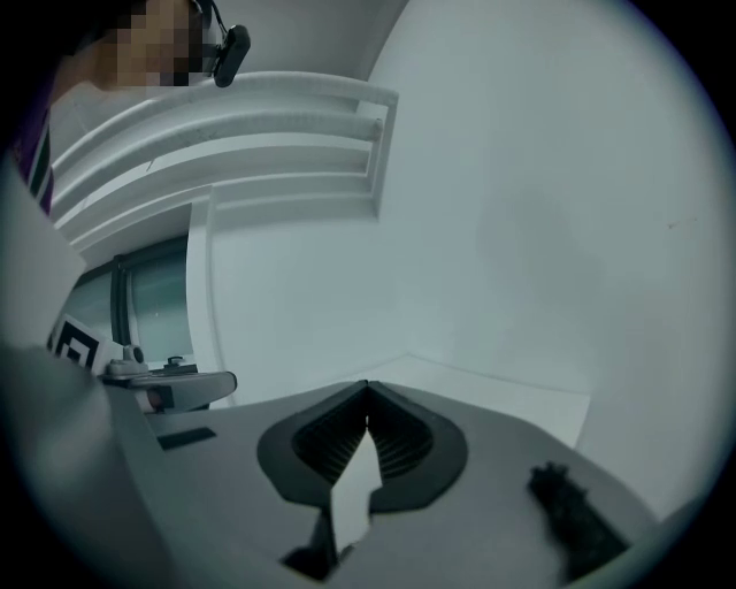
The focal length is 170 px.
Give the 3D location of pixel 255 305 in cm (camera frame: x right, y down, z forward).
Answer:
(-52.2, 4.9, 71.6)

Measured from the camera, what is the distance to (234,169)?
72.9cm

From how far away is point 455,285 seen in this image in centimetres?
56.7

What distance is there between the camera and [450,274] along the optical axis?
1.912 ft

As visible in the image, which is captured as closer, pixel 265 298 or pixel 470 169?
pixel 470 169

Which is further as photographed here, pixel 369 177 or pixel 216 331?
pixel 369 177

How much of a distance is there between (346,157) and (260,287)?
950 mm

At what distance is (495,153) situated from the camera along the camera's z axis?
328mm

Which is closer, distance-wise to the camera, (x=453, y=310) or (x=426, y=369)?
(x=453, y=310)

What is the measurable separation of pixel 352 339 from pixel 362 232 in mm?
594

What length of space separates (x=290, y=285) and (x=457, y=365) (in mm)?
800

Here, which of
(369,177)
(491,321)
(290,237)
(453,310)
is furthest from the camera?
(369,177)

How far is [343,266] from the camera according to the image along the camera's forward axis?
890 mm

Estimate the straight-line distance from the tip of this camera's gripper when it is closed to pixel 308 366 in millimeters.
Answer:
759

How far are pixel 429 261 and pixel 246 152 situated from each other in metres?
1.122

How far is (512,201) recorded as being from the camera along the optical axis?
0.334 metres

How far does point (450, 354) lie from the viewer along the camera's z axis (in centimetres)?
62.8

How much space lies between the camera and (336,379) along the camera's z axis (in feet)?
2.569

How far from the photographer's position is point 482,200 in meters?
0.412

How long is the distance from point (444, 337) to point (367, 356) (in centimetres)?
39.9

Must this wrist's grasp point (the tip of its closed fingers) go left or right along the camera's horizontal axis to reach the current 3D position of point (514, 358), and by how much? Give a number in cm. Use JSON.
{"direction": "right", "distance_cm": 41.5}

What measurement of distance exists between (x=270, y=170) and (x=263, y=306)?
807mm

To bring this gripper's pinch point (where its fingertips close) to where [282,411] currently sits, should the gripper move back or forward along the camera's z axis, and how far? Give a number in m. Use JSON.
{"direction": "back", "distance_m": 0.042}

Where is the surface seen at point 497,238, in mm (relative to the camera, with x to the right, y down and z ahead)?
(348, -153, 397)

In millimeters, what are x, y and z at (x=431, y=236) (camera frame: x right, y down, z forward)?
(243, -227, 634)

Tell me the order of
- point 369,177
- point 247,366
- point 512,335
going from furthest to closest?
1. point 369,177
2. point 247,366
3. point 512,335

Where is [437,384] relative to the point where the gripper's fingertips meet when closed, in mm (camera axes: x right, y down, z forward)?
(238, 252, 419)
